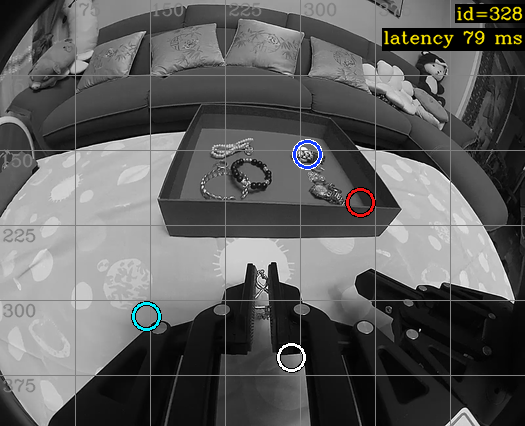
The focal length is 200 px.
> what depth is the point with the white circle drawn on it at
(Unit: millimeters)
127 millimeters
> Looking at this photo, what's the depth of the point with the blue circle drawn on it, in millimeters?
294 millimeters
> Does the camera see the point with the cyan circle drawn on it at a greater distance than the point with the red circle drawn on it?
nope
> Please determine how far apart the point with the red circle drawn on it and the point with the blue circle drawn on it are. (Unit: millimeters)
108 millimeters
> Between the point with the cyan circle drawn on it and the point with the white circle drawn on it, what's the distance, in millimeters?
117 millimeters
